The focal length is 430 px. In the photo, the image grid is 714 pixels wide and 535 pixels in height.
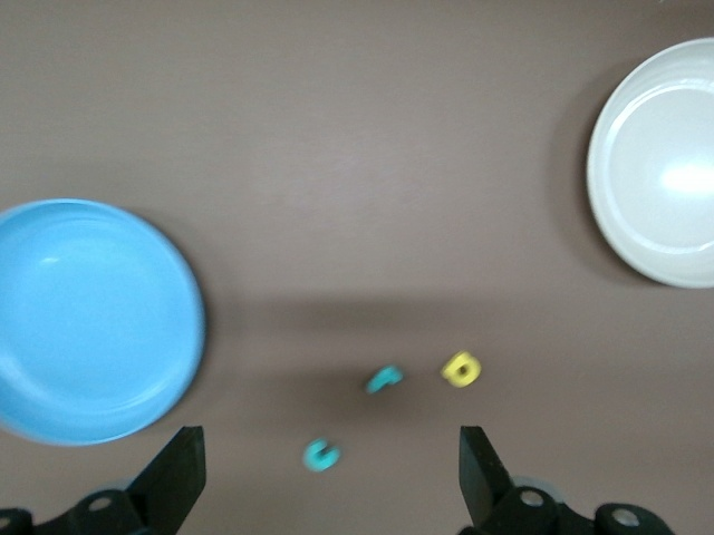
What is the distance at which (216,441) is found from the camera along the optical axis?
1.235ft

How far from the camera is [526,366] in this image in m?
0.381

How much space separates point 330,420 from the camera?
37.9 cm

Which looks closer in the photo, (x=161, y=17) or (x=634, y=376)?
(x=161, y=17)

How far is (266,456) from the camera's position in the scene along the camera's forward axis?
1.244 ft

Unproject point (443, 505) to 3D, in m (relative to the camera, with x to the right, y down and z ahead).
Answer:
(0.075, 0.211, 0.388)

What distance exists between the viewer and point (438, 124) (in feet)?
1.187

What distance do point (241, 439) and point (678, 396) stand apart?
0.395 meters

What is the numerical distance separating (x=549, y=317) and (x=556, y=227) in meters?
0.078

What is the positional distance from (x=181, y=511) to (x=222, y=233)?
0.861ft

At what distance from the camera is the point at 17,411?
1.148ft

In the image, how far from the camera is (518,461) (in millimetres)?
388

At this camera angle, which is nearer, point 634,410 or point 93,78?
point 93,78

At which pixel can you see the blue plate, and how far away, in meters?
(88,322), 0.358 meters

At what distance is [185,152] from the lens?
0.356 metres

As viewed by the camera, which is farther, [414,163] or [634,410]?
[634,410]

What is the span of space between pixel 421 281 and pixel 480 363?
91 millimetres

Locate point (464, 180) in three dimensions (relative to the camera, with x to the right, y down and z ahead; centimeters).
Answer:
(8.8, -7.8, 36.6)
